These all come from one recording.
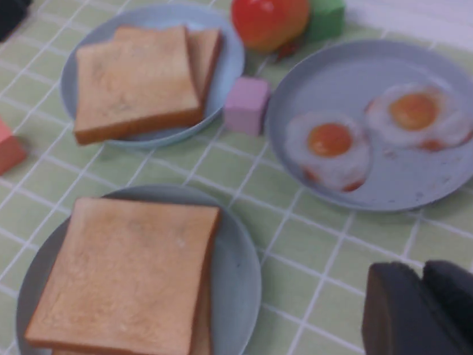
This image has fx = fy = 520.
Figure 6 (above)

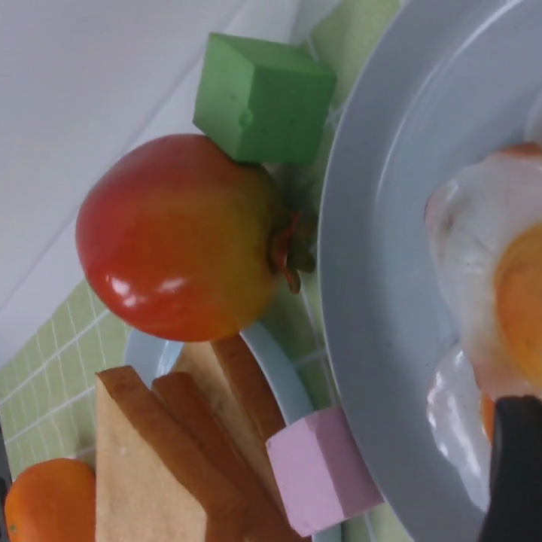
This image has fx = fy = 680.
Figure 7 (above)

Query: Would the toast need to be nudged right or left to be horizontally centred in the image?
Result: Right
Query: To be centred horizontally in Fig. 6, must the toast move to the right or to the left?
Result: Right
